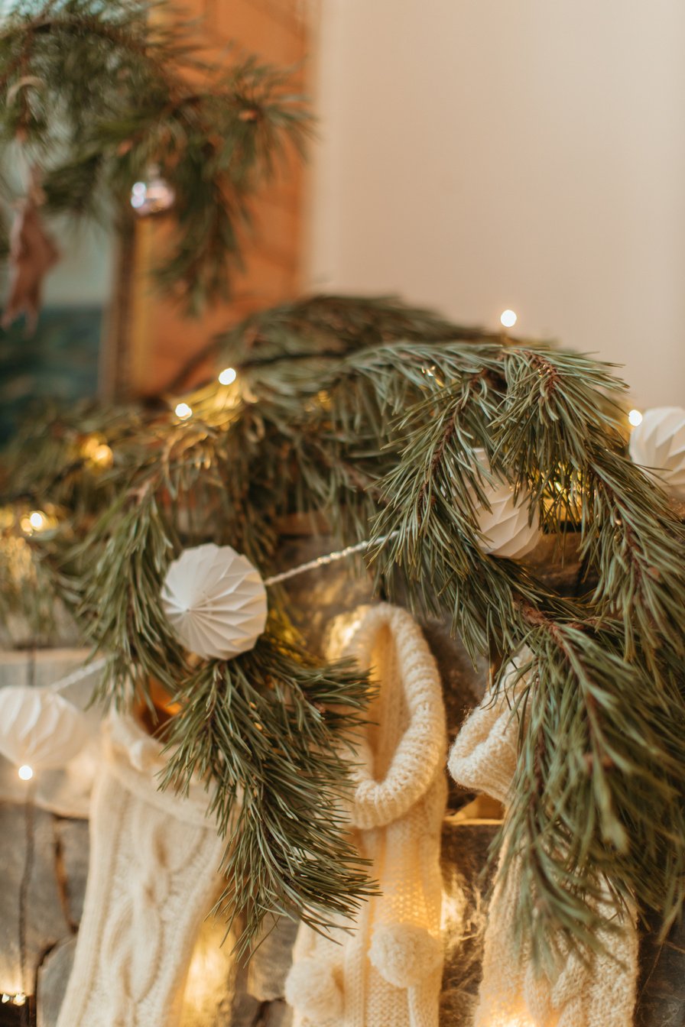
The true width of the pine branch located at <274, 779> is 3.9 in.
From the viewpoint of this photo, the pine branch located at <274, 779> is 26.7 in away.
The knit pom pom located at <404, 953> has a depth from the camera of 27.1 in.
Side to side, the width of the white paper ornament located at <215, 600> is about 2.2 in.
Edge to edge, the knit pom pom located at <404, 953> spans 1.6 in.
